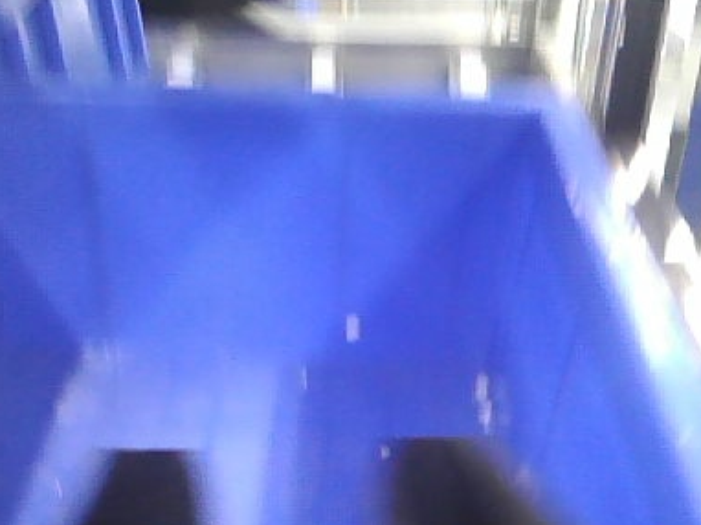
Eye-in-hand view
**Out of the spot at pixel <496, 74> and the spot at pixel <19, 443>, which is closer in?**
The spot at pixel <19, 443>.

**Estimate the real-world distance between the spot at pixel <19, 443> and the spot at pixel <496, 74>. (in centimeters)**
55.7 cm.

**Please report the distance between the lens and the spot at pixel <111, 235>. (in centimeters)**
49.5 cm.

